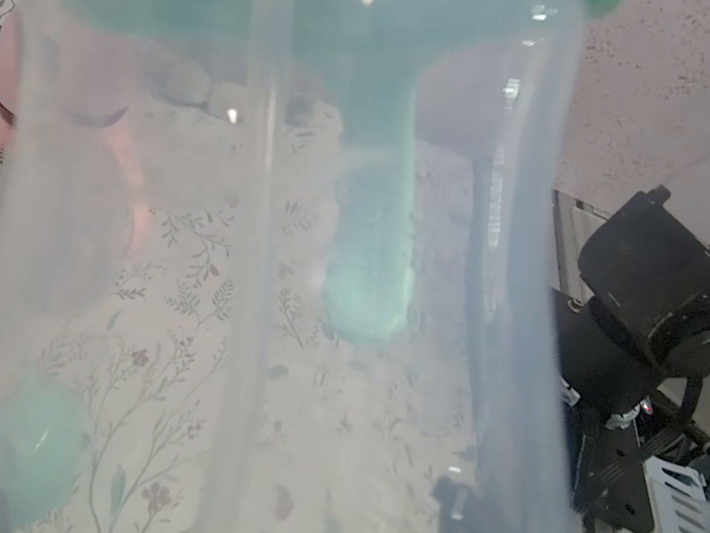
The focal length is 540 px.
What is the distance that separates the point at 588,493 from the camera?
39.5cm

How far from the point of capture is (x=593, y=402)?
1.436 feet

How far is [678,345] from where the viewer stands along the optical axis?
0.389 metres

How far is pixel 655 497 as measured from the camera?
0.433 metres

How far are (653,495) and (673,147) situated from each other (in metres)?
0.405

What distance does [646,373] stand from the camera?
0.417 meters

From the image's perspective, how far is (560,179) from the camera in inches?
28.19

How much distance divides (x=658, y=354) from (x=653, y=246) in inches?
2.59

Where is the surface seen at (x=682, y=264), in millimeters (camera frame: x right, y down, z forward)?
(183, -5, 367)

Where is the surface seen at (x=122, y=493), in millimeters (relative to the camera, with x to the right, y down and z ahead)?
(-100, 91, 227)

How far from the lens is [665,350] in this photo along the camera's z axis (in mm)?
396

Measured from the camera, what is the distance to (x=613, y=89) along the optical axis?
0.657 metres

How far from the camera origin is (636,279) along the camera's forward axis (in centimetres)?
38.8

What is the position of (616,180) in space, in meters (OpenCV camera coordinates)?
(0.297, -0.102, 0.717)

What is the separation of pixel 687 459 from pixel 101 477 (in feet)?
1.359
